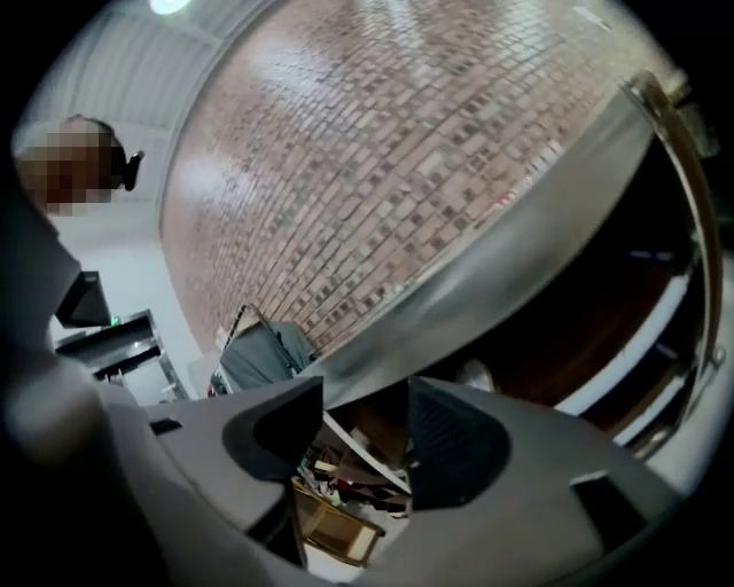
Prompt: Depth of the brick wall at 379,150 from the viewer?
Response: 60.6 centimeters

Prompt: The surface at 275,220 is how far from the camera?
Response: 87.5 centimeters

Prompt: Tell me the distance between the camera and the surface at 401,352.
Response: 18.2 centimeters

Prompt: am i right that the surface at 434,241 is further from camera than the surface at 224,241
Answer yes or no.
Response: no

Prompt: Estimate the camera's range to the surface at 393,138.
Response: 57.2 centimeters

